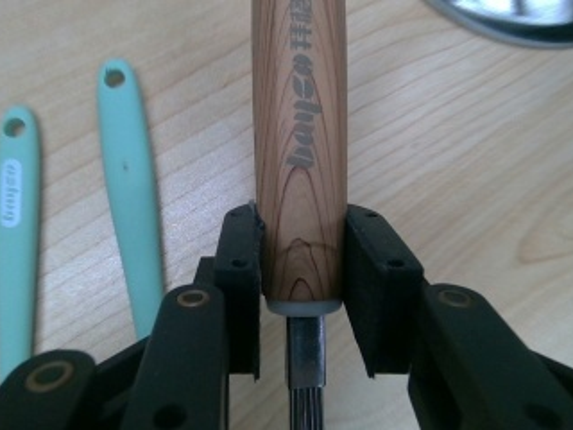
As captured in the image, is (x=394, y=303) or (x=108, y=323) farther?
(x=108, y=323)

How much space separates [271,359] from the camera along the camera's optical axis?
0.464 feet

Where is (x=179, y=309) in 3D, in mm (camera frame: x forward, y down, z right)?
(67, 17, -19)

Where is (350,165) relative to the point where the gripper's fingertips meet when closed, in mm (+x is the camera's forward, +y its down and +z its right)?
(40, -27, 23)

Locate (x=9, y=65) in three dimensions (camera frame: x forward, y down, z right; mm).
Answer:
(144, -59, -108)

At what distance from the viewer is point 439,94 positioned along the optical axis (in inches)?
6.37

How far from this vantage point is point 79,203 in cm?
14.1

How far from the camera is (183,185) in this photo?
146mm

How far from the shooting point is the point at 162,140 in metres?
0.15

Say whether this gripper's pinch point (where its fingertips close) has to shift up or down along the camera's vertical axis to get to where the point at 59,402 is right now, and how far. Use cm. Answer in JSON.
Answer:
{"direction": "down", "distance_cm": 1.7}

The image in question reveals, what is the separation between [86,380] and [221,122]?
0.11 metres

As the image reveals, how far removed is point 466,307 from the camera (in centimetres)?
7.0

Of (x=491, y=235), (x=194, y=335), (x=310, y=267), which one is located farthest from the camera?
(x=491, y=235)

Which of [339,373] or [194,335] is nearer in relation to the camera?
[194,335]

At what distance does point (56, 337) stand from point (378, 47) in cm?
16.7

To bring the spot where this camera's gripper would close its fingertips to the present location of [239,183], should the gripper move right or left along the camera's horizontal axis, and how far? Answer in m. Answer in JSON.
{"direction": "left", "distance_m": 0.020}

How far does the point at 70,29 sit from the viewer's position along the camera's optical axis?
0.15 m

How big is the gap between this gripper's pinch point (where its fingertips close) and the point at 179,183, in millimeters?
57

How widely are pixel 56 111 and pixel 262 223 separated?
0.10 meters

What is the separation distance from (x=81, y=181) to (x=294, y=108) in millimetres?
98

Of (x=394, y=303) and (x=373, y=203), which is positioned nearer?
(x=394, y=303)

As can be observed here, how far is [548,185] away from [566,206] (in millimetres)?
11

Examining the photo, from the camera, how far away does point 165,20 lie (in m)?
0.15

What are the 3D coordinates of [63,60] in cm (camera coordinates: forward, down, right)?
(14.6, -6.1, -8.8)

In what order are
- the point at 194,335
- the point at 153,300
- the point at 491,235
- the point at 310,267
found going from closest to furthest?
the point at 194,335
the point at 310,267
the point at 153,300
the point at 491,235

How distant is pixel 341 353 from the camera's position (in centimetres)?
14.5

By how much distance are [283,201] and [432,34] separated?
0.12 metres
